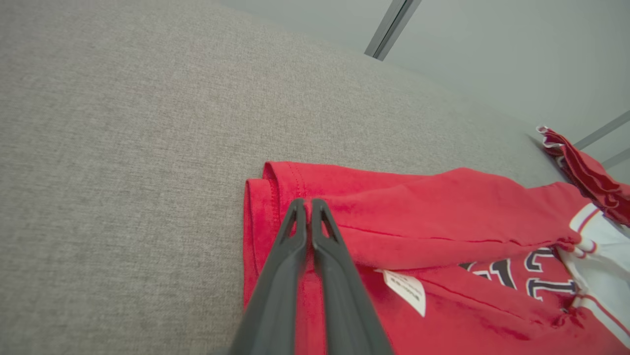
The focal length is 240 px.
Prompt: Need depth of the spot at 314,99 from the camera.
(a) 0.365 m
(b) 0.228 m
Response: b

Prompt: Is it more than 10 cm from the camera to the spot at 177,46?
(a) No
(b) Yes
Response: b

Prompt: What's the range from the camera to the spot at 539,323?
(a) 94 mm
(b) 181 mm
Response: b

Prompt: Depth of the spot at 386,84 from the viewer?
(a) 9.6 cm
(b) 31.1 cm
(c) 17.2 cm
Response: b

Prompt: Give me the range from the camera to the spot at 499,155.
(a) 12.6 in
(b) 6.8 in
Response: a

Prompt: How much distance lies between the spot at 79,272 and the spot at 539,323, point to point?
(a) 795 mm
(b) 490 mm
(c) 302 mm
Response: c

